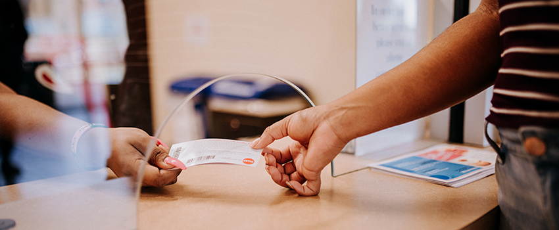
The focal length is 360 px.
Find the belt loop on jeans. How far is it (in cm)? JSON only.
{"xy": [494, 146], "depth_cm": 43.8}
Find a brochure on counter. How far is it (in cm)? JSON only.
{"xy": [442, 165], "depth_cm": 65.7}
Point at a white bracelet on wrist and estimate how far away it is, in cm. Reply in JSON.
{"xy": [79, 135], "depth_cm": 59.0}
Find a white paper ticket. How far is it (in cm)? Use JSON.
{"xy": [216, 152], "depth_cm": 51.9}
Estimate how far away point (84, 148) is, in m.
0.61
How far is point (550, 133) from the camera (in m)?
0.35
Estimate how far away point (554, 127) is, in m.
0.35
